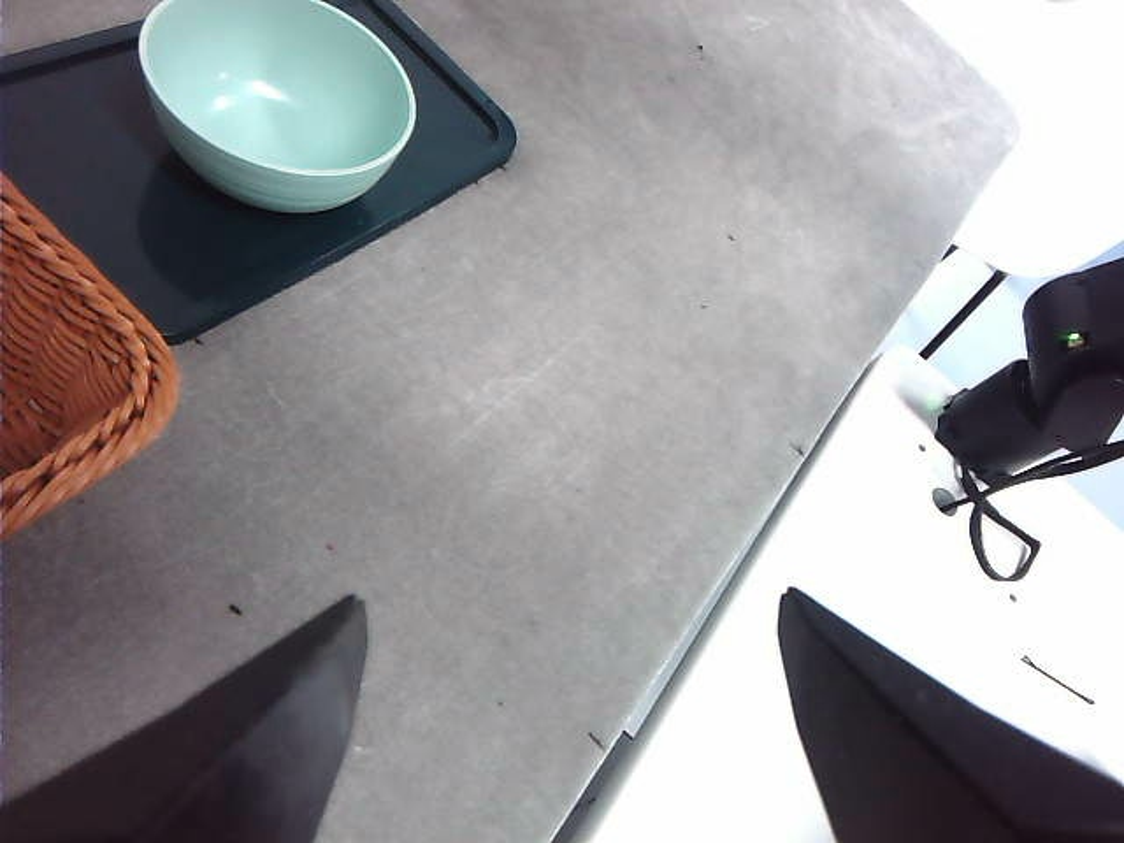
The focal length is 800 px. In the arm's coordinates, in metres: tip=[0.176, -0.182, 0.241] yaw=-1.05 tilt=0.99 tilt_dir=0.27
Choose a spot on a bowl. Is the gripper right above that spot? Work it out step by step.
Bowl: pixel (278, 97)
Going straight down, the gripper lands at: (370, 817)
Gap right in the image ≈ -0.100 m
Gap up in the image ≈ 0.338 m
Image right, in the arm's axes = (cos(yaw), sin(yaw)) = (cos(-1.05), sin(-1.05)) = (0.498, -0.867)
Image up, in the arm's axes = (-sin(yaw), cos(yaw)) = (0.867, 0.498)
Move = gap right × image right + gap up × image up = -0.100 × (0.498, -0.867) + 0.338 × (0.867, 0.498) = (0.243, 0.255) m
New position = tip + move = (0.176, -0.182) + (0.243, 0.255) = (0.419, 0.073) m
Length of the move = √(0.243² + 0.255²) = 0.352 m
Lined up (within 0.02 m)? 0.352 ≥ 0.02, so no
